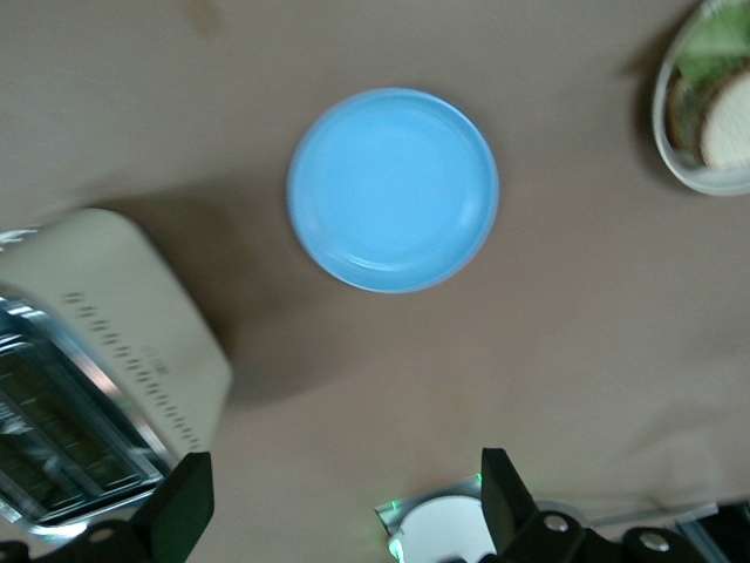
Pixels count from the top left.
Which way should the end effector shift to line up with the blue plate @ (393, 189), left or right?
right
By how much should the gripper move forward to bring its tips level with the blue plate @ (393, 189)?
roughly 11.8 inches
